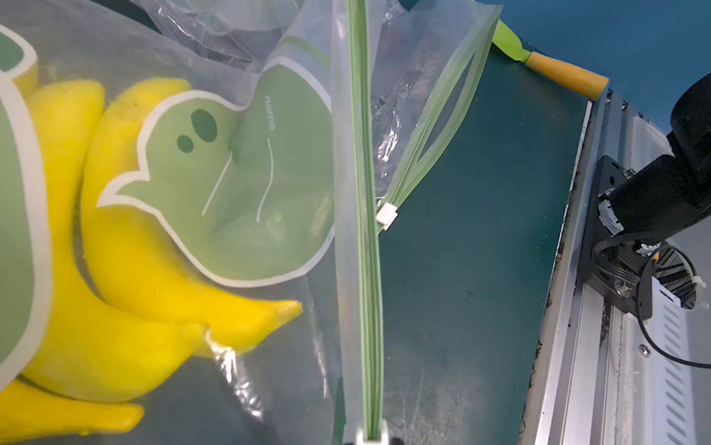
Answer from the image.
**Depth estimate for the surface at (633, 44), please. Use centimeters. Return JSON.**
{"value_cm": 44.5}

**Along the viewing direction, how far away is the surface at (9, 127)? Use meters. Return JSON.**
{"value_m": 0.132}

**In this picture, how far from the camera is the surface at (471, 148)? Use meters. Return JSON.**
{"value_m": 0.303}

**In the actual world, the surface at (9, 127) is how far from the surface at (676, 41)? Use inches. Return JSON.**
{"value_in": 25.3}

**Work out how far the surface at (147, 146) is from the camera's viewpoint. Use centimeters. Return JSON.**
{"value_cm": 15.9}

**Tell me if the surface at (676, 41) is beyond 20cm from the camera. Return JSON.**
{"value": true}

